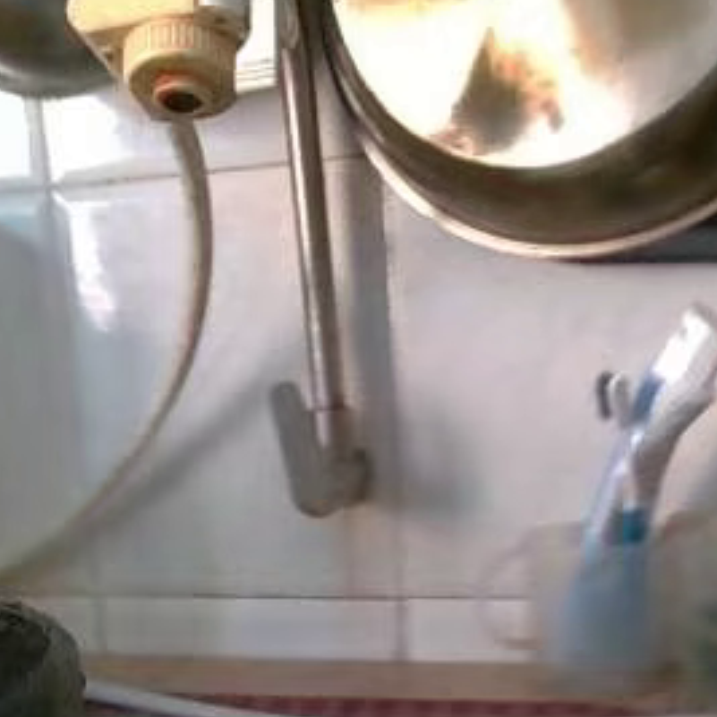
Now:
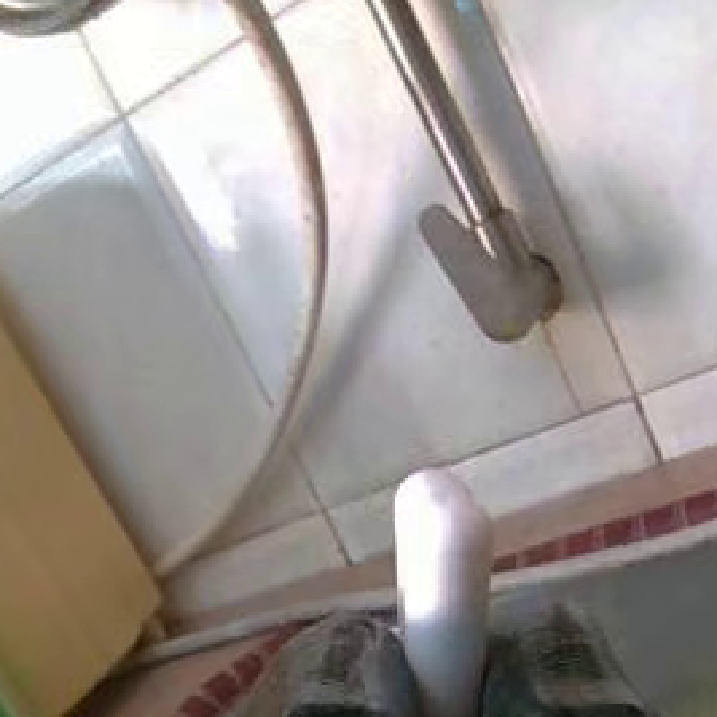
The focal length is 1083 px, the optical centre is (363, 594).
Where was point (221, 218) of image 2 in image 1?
[103, 311]
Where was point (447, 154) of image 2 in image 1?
[314, 344]
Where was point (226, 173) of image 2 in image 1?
[122, 275]
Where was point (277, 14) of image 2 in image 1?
[214, 171]
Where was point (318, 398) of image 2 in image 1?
[130, 497]
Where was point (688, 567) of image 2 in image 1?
out of view
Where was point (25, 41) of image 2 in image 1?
out of view
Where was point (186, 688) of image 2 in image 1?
out of view
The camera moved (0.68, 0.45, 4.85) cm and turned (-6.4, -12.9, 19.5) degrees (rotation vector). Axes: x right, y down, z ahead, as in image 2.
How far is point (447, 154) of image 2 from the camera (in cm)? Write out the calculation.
In image 1: (314, 344)
Lens distortion: small
Corrected for the turn = (314, 344) rotated by (6.4, 12.9, -19.5) degrees = (452, 203)
Disparity in y = 203 - 154 = 49 px
Pixels from centre = 203 - 594 = -391 px
Depth = (focal length * move down - pixels from centre * move ahead) / disparity = (1083 * 0.45 - (-391) * 4.85) / 49 = (487.35 - (-1896.35)) / 49 = 2383.7 / 49 = 48.6 cm
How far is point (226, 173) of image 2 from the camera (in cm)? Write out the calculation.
In image 1: (122, 275)
Lens distortion: small
Corrected for the turn = (122, 275) rotated by (6.4, 12.9, -19.5) degrees = (249, 214)
Disparity in y = 214 - 173 = 41 px
Pixels from centre = 214 - 594 = -380 px
Depth = (focal length * move down - pixels from centre * move ahead) / disparity = (1083 * 0.45 - (-380) * 4.85) / 41 = (487.35 - (-1843)) / 41 = 2330.35 / 41 = 56.8 cm
